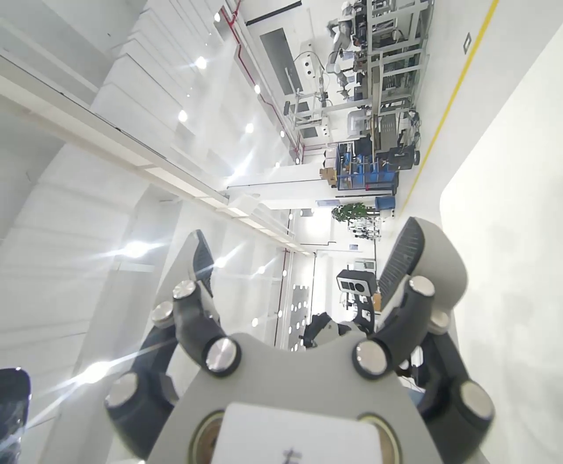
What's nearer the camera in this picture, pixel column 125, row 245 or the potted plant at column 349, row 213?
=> pixel column 125, row 245
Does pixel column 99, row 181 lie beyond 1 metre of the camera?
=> yes
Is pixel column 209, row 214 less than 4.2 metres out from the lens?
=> no
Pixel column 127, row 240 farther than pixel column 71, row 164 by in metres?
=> Close to 0.82 metres.
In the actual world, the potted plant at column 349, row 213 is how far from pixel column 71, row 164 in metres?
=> Roughly 5.88 metres in a straight line.
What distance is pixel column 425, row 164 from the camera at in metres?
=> Approximately 2.89 metres.
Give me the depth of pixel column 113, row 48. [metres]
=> It's 3.39 metres away.
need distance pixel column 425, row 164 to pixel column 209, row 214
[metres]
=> Best guess: 5.16 metres.
